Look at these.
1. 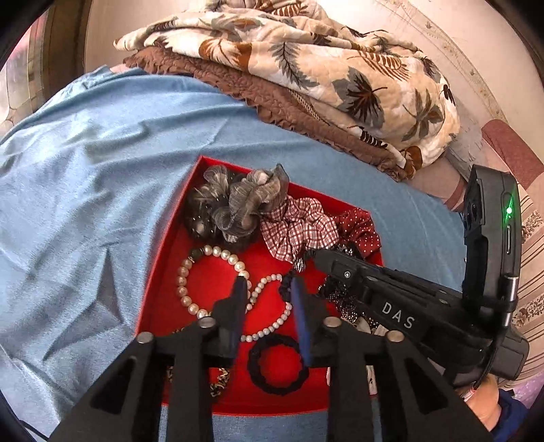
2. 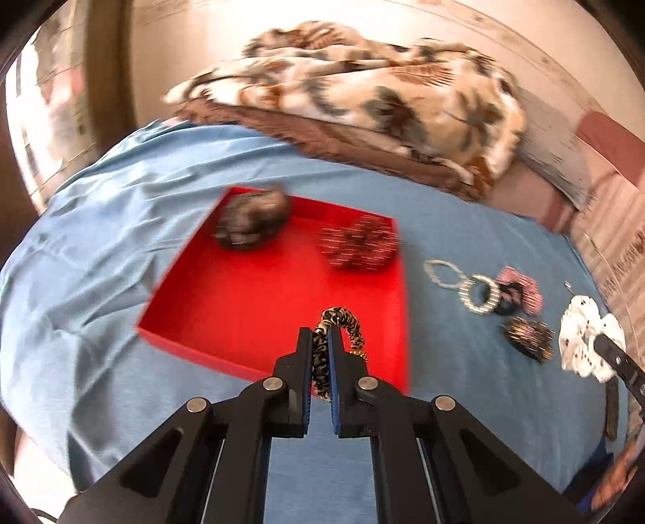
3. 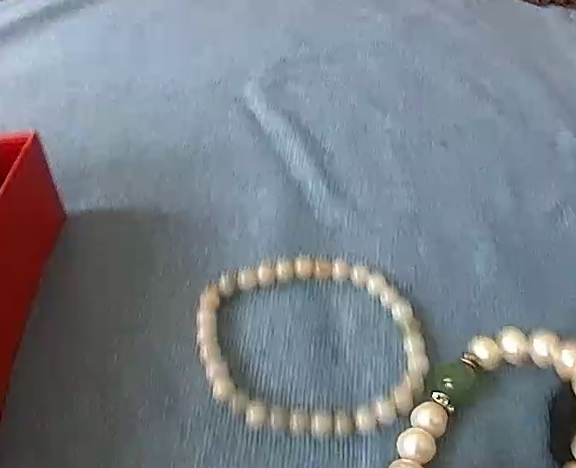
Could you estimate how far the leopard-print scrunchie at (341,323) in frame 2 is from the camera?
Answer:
~0.129 m
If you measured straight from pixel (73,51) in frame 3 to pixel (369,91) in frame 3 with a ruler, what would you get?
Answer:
~0.155 m
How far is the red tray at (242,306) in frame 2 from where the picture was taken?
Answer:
~0.236 m
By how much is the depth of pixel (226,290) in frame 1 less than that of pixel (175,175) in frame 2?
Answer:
0.197 m
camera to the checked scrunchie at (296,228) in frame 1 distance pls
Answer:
~0.206 m
